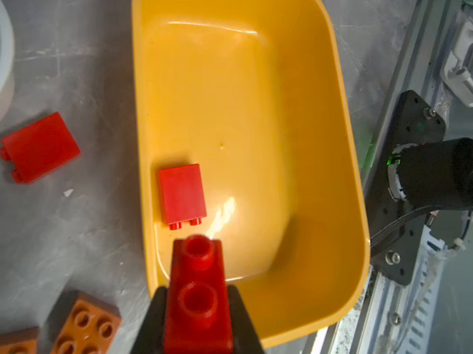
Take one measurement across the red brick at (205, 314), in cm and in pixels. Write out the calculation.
Real size ≈ 1.4 cm
Opposite edges: (166, 314), (229, 315)
Apparent size = √((229 − 166)² + (315 − 314)²) = 63 px
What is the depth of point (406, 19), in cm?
39.1
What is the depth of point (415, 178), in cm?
26.8
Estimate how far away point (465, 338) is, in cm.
30.8
